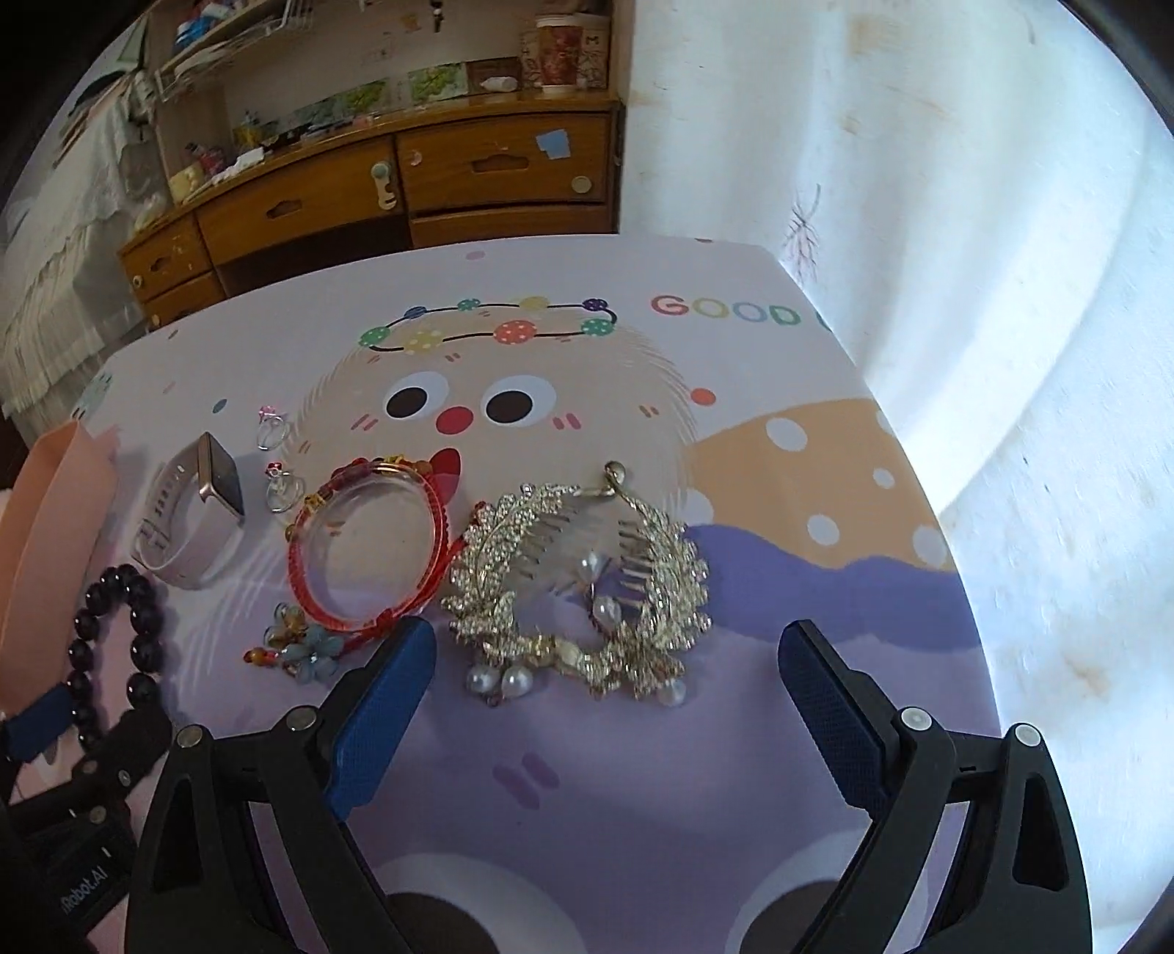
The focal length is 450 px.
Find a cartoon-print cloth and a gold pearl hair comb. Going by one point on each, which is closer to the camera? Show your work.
Cartoon-print cloth: at (613, 826), depth ≈ 9.2 cm
Gold pearl hair comb: at (515, 531), depth ≈ 13.0 cm
Compare the depths: 9.2 < 13.0
Closer to the camera: cartoon-print cloth
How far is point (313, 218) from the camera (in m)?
0.55
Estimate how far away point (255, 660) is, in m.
0.10
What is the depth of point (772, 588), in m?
0.13
